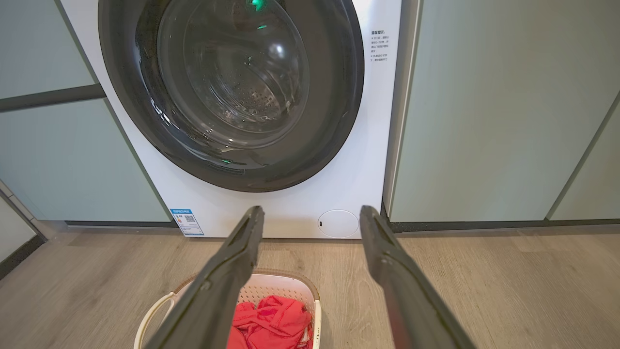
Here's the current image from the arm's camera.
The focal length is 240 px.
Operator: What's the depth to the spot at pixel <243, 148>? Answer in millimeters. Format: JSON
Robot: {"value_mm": 549}
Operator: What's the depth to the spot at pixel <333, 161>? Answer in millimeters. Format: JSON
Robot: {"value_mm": 553}
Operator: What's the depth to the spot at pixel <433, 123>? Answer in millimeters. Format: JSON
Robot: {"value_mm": 505}
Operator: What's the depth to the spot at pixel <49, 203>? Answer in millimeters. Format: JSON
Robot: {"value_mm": 759}
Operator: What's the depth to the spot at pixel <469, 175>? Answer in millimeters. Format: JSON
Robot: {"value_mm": 568}
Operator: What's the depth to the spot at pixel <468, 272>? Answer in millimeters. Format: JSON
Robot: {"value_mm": 606}
